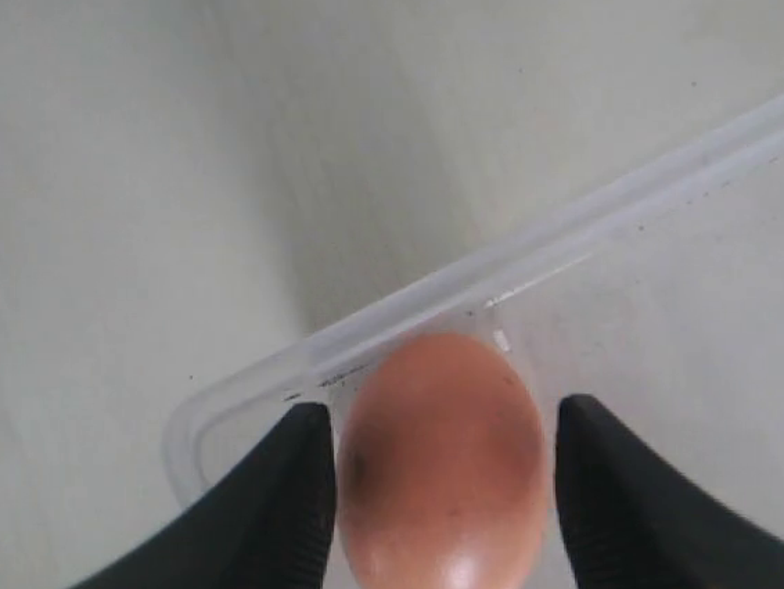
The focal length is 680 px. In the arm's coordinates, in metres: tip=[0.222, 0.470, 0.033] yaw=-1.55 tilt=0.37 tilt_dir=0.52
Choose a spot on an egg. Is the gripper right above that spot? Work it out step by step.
Egg: at (443, 488)
Spot straight below the gripper: (442, 454)
Offset right in the image ≈ 0.001 m
Offset up in the image ≈ -0.004 m
Image right, in the arm's axes = (cos(yaw), sin(yaw)) = (cos(-1.55), sin(-1.55)) = (0.021, -1.000)
Image up, in the arm's axes = (-sin(yaw), cos(yaw)) = (1.000, 0.021)
Move = offset right × image right + offset up × image up = 0.001 × (0.021, -1.000) + (-0.004) × (1.000, 0.021) = (-0.004, -0.001) m
Target = tip + move = (0.222, 0.470) + (-0.004, -0.001) = (0.218, 0.469) m
Distance to move = √((-0.004)² + (-0.001)²) = 0.004 m
Lined up (within 0.02 m)? 0.004 < 0.02, so yes
